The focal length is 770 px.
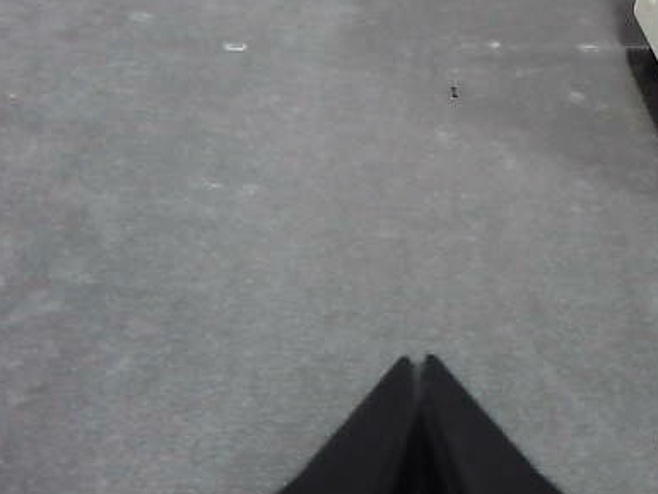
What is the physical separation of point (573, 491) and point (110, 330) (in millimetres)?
172

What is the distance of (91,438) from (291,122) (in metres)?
0.217

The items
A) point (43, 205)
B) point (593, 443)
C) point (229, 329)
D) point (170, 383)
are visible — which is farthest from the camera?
point (43, 205)

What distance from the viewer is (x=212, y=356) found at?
291 mm

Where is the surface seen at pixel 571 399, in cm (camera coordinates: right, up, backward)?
(8.7, -5.5, -27.6)

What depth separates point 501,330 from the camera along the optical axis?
0.992 feet

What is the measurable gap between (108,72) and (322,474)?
16.45 inches

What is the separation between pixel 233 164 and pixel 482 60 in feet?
0.674

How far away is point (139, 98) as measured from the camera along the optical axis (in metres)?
0.443

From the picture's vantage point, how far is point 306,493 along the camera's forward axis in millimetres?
86

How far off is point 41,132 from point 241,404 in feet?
0.690

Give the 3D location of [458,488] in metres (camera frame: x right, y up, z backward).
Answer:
(0.014, -0.025, -0.082)

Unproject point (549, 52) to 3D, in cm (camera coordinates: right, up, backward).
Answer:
(15.3, 13.6, -52.0)

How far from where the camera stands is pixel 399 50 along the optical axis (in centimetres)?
51.2

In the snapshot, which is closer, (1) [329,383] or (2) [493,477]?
(2) [493,477]

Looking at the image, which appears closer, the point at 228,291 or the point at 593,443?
the point at 593,443

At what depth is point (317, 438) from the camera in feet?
0.861

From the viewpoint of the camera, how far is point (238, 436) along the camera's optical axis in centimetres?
26.3

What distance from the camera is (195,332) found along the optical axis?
11.81 inches

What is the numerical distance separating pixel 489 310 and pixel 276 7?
33.5cm

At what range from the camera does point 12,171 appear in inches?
14.97

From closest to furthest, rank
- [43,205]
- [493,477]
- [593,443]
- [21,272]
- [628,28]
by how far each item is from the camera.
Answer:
1. [493,477]
2. [593,443]
3. [21,272]
4. [43,205]
5. [628,28]

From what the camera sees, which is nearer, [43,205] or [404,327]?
[404,327]
